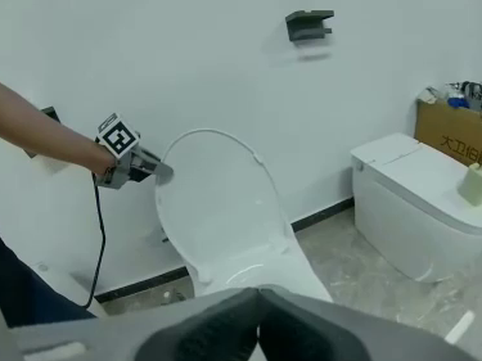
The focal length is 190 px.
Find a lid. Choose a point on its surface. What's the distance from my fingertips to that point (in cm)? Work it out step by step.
Where the fingertips would meet: pixel (246, 283), depth ≈ 10.7 cm
Lid: pixel (212, 204), depth ≈ 57.9 cm
Ahead = object depth − fingertip depth = 57.9 − 10.7 = 47.2 cm
Right of the fingertips ≈ -13.1 cm
Down from the fingertips ≈ -1.5 cm
Straight-line distance = √(ahead² + right² + down²) = √(47.2² + (-13.1)² + (-1.5)²) = 49.0 cm
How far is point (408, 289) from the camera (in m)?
0.74
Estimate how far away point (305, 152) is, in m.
0.95
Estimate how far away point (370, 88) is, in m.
0.87
